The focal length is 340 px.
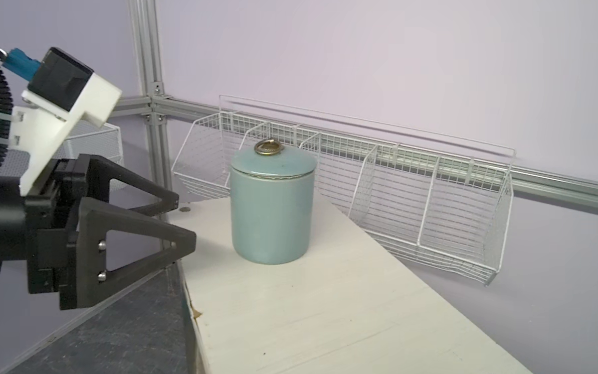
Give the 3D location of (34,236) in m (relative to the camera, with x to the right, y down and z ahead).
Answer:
(-0.152, 0.028, 0.207)

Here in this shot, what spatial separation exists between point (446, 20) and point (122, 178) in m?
0.483

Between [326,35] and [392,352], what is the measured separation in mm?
509

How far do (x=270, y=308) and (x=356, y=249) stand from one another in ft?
0.415

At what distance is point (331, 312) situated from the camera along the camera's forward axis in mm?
266

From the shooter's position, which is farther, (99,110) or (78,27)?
(78,27)

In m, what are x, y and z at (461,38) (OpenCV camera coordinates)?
(0.248, -0.207, 0.502)

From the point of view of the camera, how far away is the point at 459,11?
19.50 inches

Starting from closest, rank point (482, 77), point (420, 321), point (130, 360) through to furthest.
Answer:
point (420, 321)
point (482, 77)
point (130, 360)

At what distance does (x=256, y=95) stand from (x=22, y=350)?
2.068ft

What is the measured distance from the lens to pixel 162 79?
2.643 ft

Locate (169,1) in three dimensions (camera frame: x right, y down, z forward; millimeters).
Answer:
(-262, -353, 742)

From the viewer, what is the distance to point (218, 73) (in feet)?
2.386

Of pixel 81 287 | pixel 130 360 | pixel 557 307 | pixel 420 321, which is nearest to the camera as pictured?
pixel 81 287

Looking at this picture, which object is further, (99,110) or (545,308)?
(545,308)

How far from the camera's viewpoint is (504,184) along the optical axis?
0.509 meters

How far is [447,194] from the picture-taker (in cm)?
57.4

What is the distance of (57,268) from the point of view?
21.3 centimetres

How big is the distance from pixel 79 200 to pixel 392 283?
252 mm

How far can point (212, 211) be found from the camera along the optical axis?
41.3cm

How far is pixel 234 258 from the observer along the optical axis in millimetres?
326

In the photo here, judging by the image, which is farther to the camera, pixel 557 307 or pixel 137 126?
pixel 137 126

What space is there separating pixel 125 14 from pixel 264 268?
66.3 cm
